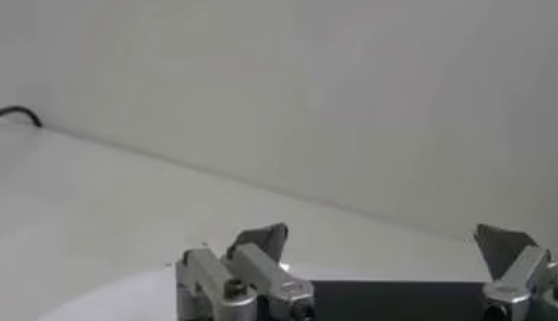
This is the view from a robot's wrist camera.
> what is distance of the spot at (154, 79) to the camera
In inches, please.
23.6 inches
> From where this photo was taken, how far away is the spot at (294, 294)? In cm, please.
14.6 centimeters
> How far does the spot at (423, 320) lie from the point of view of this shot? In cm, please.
14.4 centimeters
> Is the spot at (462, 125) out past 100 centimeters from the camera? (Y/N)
N
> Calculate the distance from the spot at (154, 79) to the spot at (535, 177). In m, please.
0.444 meters
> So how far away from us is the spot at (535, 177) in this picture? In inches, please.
19.9 inches
